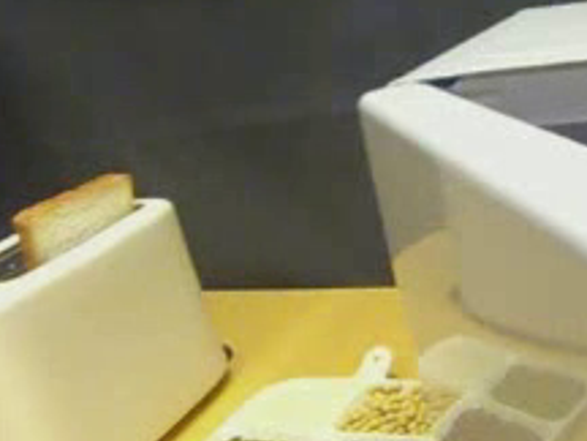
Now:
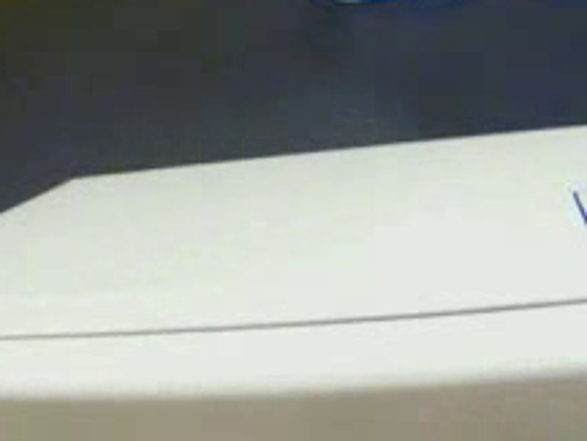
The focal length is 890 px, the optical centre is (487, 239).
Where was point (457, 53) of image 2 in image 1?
out of view
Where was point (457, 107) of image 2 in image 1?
out of view
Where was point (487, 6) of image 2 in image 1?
out of view
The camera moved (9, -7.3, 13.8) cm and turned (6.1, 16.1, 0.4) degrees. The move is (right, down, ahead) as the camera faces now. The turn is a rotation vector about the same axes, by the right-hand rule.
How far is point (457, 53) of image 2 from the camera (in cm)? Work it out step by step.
Match in image 1: out of view, so can't triangulate
Depth by eye ≈ 60.3 cm
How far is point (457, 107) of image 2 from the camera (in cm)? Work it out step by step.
Match in image 1: out of view, so can't triangulate
Depth by eye ≈ 61.2 cm
